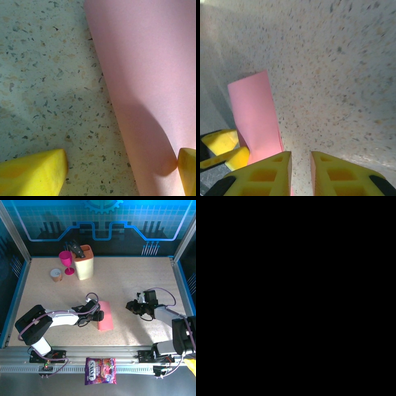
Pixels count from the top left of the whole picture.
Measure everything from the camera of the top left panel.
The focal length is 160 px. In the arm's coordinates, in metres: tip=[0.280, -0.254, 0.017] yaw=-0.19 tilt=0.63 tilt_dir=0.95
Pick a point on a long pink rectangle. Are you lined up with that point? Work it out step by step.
Long pink rectangle: pixel (159, 73)
Where the gripper would land if it went straight down: (117, 152)
Offset right in the picture ~ 0.027 m
Offset up in the picture ~ 0.051 m
Picture right, in the arm's axes = (cos(yaw), sin(yaw)) = (cos(-0.19), sin(-0.19)) = (0.982, -0.189)
Picture up, in the arm's axes = (-sin(yaw), cos(yaw)) = (0.189, 0.982)
Move = offset right * picture right + offset up * picture up = 0.027 * (0.982, -0.189) + 0.051 * (0.189, 0.982) = (0.036, 0.045) m
New position = tip + move = (0.280, -0.254) + (0.036, 0.045) = (0.316, -0.209) m
Distance to move = sqrt(0.036**2 + 0.045**2) = 0.058 m
Lined up (within 0.02 m)? 0.058 >= 0.02, so no
